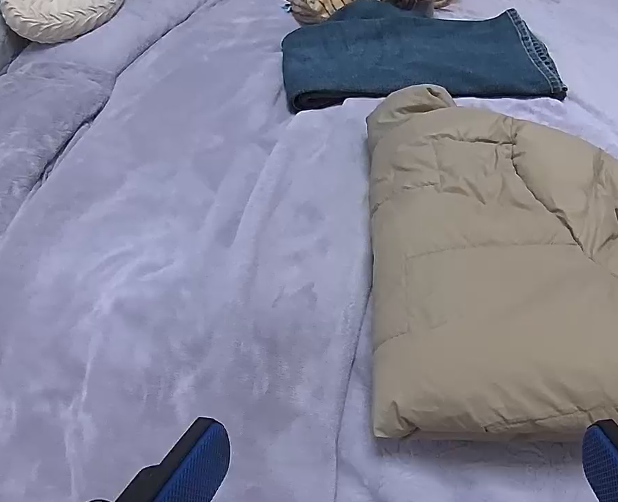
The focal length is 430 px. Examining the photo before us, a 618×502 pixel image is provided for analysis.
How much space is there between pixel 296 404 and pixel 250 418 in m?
0.041

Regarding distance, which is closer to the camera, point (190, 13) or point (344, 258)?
point (344, 258)

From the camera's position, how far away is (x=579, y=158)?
0.280 meters

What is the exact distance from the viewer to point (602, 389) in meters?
0.188

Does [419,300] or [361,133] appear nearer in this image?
[419,300]

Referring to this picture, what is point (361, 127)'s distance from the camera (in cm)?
53.0

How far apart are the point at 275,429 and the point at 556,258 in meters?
0.250

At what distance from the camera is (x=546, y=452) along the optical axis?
268mm

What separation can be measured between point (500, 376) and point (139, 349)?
31.1cm

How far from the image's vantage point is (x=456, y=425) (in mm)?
228

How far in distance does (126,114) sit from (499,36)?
629mm

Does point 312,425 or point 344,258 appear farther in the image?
point 344,258

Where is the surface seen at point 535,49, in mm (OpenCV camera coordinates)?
(362, -360, 595)

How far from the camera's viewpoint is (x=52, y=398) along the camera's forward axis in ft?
1.136

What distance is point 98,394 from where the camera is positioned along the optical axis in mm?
345

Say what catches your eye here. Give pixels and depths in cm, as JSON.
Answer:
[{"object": "lilac blanket", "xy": [125, 256], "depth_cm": 44.3}]

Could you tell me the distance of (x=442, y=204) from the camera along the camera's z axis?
30.3 cm

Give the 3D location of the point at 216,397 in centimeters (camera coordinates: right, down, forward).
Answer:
(-8.2, 11.9, 33.8)
